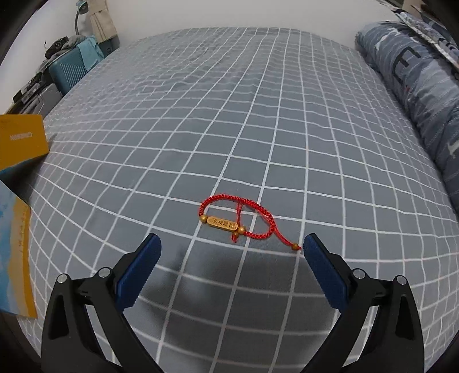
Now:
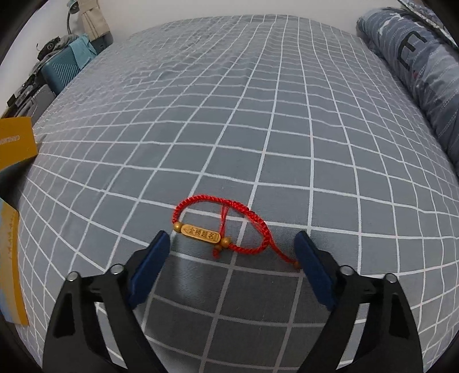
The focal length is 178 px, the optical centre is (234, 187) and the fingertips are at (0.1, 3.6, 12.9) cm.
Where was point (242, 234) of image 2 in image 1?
[253, 224]
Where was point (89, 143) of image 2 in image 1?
[109, 145]
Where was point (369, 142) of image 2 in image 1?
[356, 154]
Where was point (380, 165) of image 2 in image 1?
[364, 173]
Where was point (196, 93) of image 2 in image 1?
[209, 107]
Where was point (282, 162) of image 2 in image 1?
[283, 171]
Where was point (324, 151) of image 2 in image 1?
[317, 162]
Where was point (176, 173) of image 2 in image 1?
[198, 177]
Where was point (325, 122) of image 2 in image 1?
[319, 137]
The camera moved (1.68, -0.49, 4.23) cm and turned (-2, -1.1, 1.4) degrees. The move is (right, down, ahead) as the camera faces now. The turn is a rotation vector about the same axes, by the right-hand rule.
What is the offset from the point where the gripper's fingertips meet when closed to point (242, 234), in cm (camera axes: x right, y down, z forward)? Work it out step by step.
Match in image 1: (253, 224)
Lens distortion: small
Without the rotation = (253, 224) rotated by (2, 1.1, -1.4) degrees = (257, 217)
Disparity in y = 217 − 234 = -17 px
Pixels from centre = 217 − 187 = 30 px
Depth = (focal length × move down − pixels from centre × move ahead) / disparity = (178 × (-0.49) − 30 × 4.23) / (-17) = (-87.22 − 126.9) / (-17) = -214.12 / (-17) = 12.6 cm
Right of the camera ≈ 0.6 cm
Down from the camera ≈ 3.5 cm
From the fingertips = (right, down, depth) − fingertips = (0.6, 3.5, 12.6) − (0.1, 3.6, 12.9) = (0.5, -0.1, -0.3) cm
Between the fingers? yes
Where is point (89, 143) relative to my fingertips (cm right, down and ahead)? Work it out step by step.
Match in image 1: (109, 145)
Lens distortion: too large to triangulate
Depth by eye ≈ 20.8 cm
Right of the camera ≈ -23.3 cm
Down from the camera ≈ -7.1 cm
From the fingertips = (right, down, depth) − fingertips = (-23.3, -7.1, 20.8) − (0.1, 3.6, 12.9) = (-23.4, -10.7, 7.9) cm
Between the fingers? no
